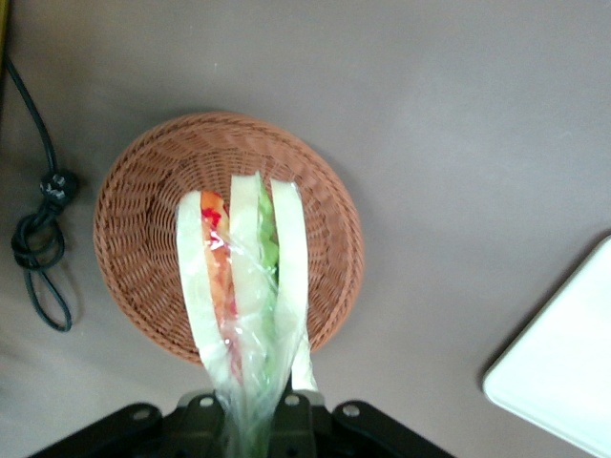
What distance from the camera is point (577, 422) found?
0.480 meters

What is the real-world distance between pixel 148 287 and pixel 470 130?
406mm

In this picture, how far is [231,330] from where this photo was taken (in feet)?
0.428

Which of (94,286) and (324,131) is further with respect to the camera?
(94,286)

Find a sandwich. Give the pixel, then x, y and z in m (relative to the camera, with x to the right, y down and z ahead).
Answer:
(244, 296), at (-0.023, 0.023, 0.136)

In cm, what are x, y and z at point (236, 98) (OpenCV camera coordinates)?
(-7.7, -14.5, 39.7)

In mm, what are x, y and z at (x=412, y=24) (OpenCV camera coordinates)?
(103, -205, 361)

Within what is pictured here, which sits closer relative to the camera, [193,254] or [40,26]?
[193,254]

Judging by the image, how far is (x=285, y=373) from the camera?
131 mm

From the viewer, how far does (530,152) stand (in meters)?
0.386

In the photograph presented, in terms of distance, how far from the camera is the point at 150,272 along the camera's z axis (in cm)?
44.9

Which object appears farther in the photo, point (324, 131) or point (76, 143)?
point (76, 143)

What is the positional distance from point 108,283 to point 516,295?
1.560 feet

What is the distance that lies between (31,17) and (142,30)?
0.394ft

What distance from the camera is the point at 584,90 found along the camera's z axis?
36.4 cm

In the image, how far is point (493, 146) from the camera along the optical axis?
0.388 meters

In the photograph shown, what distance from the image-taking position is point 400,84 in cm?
37.8

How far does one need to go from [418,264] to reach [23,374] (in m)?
0.591
